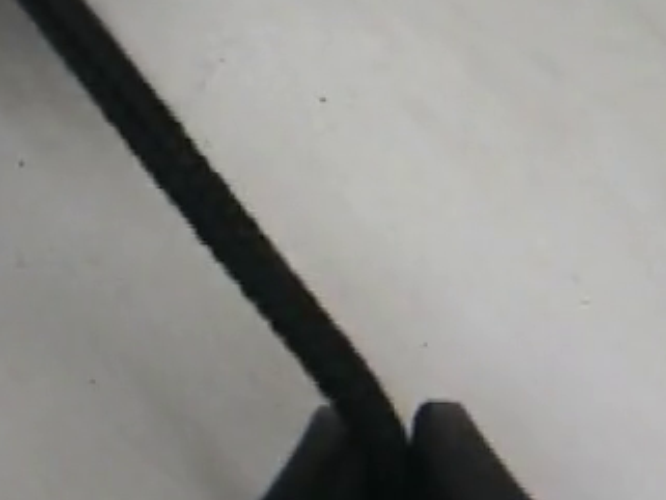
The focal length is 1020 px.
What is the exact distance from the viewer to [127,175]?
20.1cm

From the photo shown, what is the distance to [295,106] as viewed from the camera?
20.2 cm

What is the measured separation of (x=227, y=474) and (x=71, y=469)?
0.097ft

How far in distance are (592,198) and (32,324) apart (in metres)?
0.112

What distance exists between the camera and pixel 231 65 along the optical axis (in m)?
0.202

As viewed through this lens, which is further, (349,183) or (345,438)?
(349,183)

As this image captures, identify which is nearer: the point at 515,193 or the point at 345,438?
the point at 345,438

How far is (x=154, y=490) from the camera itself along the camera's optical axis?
0.652ft

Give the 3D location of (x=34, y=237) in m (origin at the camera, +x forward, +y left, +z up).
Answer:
(0.200, 0.058, 0.002)

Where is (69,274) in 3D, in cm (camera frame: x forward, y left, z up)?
(20.0, 5.1, -0.5)

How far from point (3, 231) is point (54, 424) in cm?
3.8

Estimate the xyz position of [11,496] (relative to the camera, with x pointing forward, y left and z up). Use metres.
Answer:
(0.198, 0.061, -0.047)

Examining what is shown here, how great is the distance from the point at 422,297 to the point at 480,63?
4.8cm

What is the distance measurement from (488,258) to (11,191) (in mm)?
94

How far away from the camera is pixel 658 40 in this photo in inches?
8.01

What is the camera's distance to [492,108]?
0.202m

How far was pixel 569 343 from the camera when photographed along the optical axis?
201 millimetres

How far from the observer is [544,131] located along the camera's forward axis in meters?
0.203

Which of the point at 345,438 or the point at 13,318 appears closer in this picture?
the point at 345,438

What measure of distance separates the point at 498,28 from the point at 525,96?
0.015 meters

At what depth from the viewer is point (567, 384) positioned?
20.1 cm
